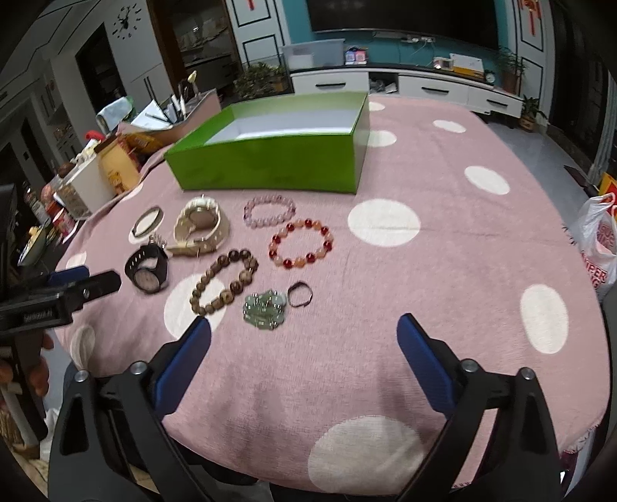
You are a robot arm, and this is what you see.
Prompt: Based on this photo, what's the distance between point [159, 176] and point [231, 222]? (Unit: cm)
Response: 29.7

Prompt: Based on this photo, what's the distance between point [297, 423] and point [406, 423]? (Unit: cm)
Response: 7.1

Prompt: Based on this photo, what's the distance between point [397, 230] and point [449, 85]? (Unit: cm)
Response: 194.0

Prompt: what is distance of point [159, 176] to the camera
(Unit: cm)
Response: 41.7

